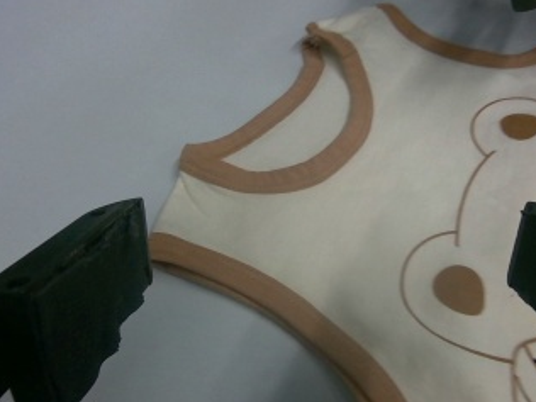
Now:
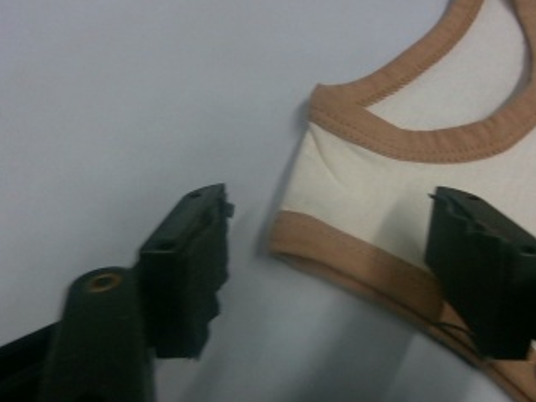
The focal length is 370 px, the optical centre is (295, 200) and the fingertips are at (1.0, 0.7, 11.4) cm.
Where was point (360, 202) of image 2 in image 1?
[213, 224]
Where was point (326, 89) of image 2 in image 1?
[193, 146]
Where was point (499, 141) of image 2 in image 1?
[317, 175]
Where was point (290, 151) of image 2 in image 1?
[168, 191]
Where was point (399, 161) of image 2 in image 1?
[244, 194]
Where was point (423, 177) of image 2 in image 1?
[261, 203]
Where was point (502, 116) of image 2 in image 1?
[319, 158]
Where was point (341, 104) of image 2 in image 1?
[203, 157]
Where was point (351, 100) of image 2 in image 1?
[211, 154]
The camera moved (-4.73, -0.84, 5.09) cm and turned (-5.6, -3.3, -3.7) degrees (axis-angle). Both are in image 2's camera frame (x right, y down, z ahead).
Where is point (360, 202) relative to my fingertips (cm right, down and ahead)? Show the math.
In image 1: (213, 224)
Lens distortion: small
With the camera's turn undone = (213, 224) rotated by (5.6, 3.3, 3.7) degrees = (235, 183)
Parallax in x = 235 - 360 = -125 px
Pixels from centre = 235 - 295 = -60 px
Depth = (focal length * move right - pixels from centre * move ahead) / parallax = (370 * (-4.73) - (-60) * 5.09) / (-125) = (-1750.1 - (-305.4)) / (-125) = -1444.7 / (-125) = 11.6 cm
Right of the camera = (x - centre x) * depth / focal length = (360 - 295) * 11.6 / 370 = 2.0 cm
Down from the camera = (y - centre y) * depth / focal length = (202 - 200) * 11.6 / 370 = 0.1 cm
From the fingertips = (right, down, depth) - fingertips = (2.0, 0.1, 11.6) - (1.0, 0.7, 11.4) = (1.0, -0.6, 0.2) cm
Between the fingers? yes
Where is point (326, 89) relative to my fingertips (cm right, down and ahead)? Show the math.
In image 1: (193, 146)
Lens distortion: small
With the camera's turn undone = (193, 146) rotated by (5.6, 3.3, 3.7) degrees = (219, 104)
Parallax in x = 219 - 326 = -107 px
Pixels from centre = 219 - 295 = -76 px
Depth = (focal length * move right - pixels from centre * move ahead) / parallax = (370 * (-4.73) - (-76) * 5.09) / (-107) = (-1750.1 - (-386.84)) / (-107) = -1363.26 / (-107) = 12.7 cm
Right of the camera = (x - centre x) * depth / focal length = (326 - 295) * 12.7 / 370 = 1.1 cm
Down from the camera = (y - centre y) * depth / focal length = (89 - 200) * 12.7 / 370 = -3.8 cm
From the fingertips = (right, down, depth) - fingertips = (1.1, -3.8, 12.7) - (1.0, 0.7, 11.4) = (0.1, -4.5, 1.3) cm
Between the fingers? no
